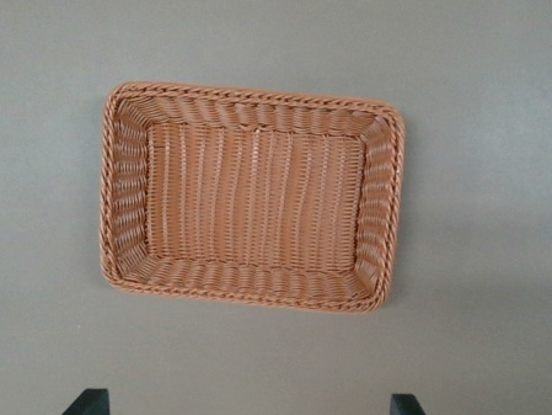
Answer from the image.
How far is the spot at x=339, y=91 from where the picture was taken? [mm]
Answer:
601
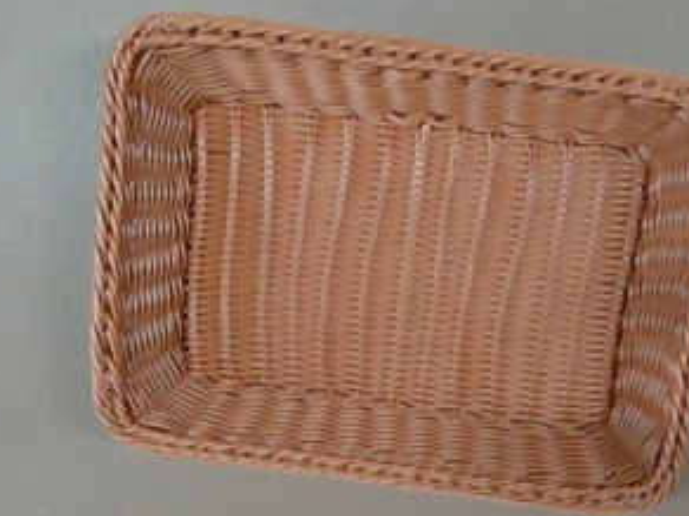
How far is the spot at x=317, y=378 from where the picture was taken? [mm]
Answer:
581
